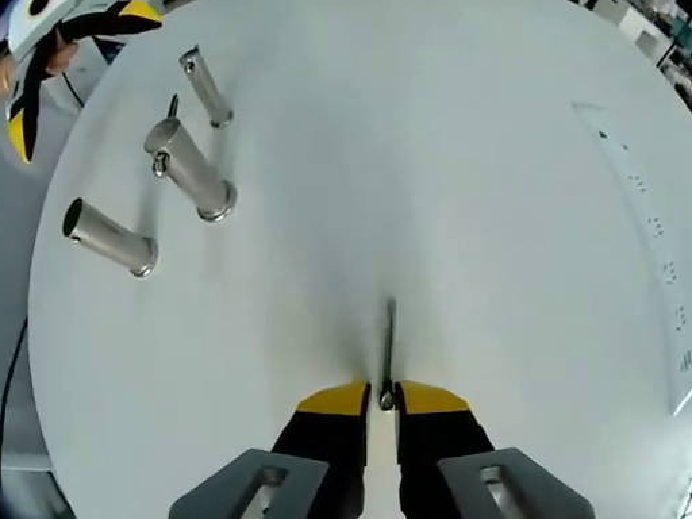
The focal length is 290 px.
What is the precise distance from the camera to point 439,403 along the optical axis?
84 millimetres

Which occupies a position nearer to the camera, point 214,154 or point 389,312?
point 389,312

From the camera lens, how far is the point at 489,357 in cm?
12.2

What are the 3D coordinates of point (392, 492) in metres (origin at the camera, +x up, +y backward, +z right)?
(-0.115, -0.105, 0.020)

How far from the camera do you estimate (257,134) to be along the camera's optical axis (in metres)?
0.170

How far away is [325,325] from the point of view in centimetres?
13.2

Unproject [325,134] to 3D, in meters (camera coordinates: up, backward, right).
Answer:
(0.077, -0.166, -0.014)

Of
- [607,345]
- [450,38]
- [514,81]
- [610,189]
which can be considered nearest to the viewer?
[607,345]

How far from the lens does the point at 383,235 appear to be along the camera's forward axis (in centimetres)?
14.4

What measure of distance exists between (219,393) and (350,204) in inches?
4.76

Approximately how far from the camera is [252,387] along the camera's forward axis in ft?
0.411

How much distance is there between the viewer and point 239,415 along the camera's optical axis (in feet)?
0.397

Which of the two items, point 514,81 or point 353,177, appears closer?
point 353,177

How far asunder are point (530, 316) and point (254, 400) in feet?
0.480

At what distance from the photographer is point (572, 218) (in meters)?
0.140

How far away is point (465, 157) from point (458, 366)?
12.0 centimetres

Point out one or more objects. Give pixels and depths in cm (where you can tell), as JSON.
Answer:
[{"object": "loose cotter pin", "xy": [389, 346], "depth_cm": 12.7}, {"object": "white power strip", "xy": [661, 277]}]

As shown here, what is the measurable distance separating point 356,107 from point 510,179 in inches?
4.32
